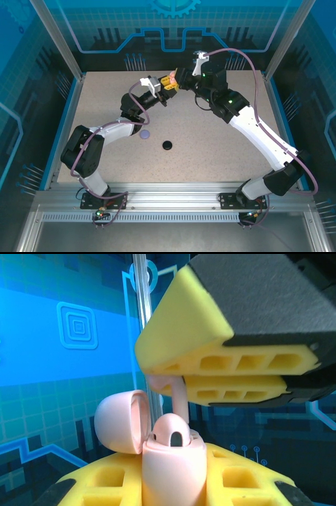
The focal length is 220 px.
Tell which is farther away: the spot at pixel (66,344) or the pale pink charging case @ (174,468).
The spot at pixel (66,344).
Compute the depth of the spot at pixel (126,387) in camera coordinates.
About 703 mm.
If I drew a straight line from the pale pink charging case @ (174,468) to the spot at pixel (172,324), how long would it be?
About 46 mm.
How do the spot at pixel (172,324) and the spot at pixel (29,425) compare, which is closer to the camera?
The spot at pixel (172,324).
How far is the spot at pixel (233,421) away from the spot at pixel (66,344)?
About 531 mm.
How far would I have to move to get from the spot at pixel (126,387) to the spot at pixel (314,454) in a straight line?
About 579 mm.
